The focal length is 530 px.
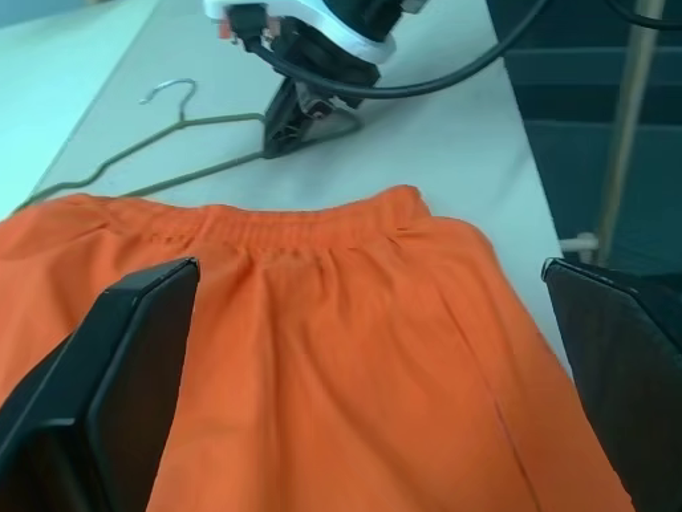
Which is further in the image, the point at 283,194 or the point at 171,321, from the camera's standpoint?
the point at 283,194

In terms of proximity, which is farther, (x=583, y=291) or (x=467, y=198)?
(x=467, y=198)

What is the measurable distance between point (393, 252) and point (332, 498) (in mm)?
120

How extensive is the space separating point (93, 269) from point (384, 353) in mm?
172

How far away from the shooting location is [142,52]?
21.98 inches

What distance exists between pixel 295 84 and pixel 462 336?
0.196m

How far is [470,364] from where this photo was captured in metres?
0.215

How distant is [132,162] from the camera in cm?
40.8

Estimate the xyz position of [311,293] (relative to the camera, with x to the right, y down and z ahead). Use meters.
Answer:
(-0.015, 0.019, 0.262)

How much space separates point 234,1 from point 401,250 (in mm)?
162

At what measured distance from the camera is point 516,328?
0.210 metres

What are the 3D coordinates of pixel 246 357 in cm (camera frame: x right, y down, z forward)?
(-4.2, 4.4, 22.8)

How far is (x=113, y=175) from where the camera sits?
402mm

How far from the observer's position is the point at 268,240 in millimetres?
296

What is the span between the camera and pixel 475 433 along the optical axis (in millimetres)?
200

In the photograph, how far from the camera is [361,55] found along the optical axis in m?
0.307

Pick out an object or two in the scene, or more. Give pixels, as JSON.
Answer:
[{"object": "wire hanger", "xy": [183, 169]}]

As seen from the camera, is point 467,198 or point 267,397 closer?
point 267,397
